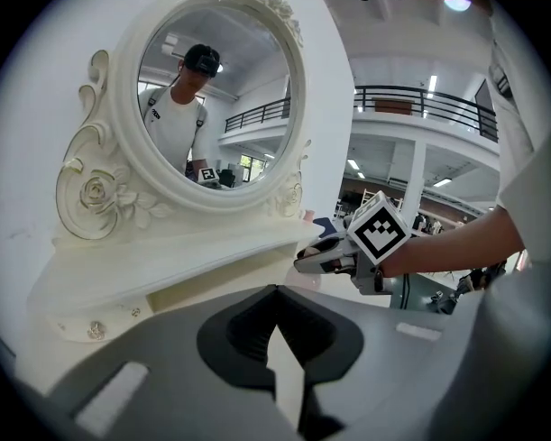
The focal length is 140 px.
Input: Which lies at a shorter distance from the camera: the spot at (x=348, y=118) or the spot at (x=302, y=98)? Use a full sentence.
Output: In this photo, of the spot at (x=348, y=118) and the spot at (x=302, y=98), the one closer to the camera is the spot at (x=302, y=98).
Input: Depth estimate for the spot at (x=181, y=215), please. Give it in cm. A rough figure will do. Use a full sentence.
Output: The spot at (x=181, y=215) appears at a camera distance of 24 cm.
Input: distance from the spot at (x=261, y=106) to the spot at (x=326, y=99)? Give it in cm. A rough figure will do. Use a full sentence.
Output: The straight-line distance between the spot at (x=261, y=106) and the spot at (x=326, y=99) is 476 cm.
Input: Of the spot at (x=326, y=99) and the spot at (x=215, y=263), is the latter farther from the camera? Write 1 for yes and 0 for no.
Output: 0
Input: Report the depth value at the spot at (x=261, y=205). Give it in cm. A rough figure will do. Use a full sentence.
Output: The range from the camera to the spot at (x=261, y=205) is 40 cm.
Input: From the camera, how far is the spot at (x=261, y=106)? Give it in cm. A rough figure will do. Use a full sentence.
Output: The depth at the spot at (x=261, y=106) is 385 cm.
